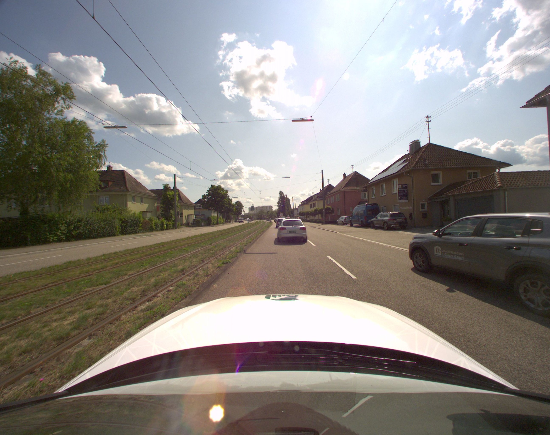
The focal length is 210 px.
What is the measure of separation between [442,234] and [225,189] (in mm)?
64119

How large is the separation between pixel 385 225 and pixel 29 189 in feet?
101

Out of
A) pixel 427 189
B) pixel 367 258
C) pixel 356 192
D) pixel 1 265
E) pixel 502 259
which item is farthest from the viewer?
pixel 356 192

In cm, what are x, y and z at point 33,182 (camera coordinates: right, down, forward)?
(-2366, -323, 1986)

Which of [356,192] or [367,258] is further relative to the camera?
[356,192]

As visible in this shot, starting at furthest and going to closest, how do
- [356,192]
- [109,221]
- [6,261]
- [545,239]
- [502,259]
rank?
1. [356,192]
2. [109,221]
3. [6,261]
4. [502,259]
5. [545,239]

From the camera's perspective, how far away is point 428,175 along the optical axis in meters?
19.7

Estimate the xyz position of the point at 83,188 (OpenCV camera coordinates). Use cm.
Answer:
(-1863, -262, 1962)

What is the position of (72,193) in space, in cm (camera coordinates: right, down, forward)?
(-1878, -207, 1874)

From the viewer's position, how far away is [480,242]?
404 cm

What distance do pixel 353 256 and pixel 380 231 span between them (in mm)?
11763

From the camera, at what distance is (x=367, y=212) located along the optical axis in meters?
24.3

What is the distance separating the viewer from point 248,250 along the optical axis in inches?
382

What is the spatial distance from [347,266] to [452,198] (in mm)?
15909

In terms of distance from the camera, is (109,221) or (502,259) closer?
(502,259)

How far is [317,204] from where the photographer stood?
2544 inches

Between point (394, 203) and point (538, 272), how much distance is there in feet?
72.8

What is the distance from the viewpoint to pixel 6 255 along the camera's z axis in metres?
12.4

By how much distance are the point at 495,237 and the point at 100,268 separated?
1042 cm

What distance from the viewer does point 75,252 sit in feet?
41.4

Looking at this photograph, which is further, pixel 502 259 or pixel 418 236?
pixel 418 236

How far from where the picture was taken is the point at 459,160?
65.0 ft

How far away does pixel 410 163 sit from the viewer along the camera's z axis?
69.2 feet
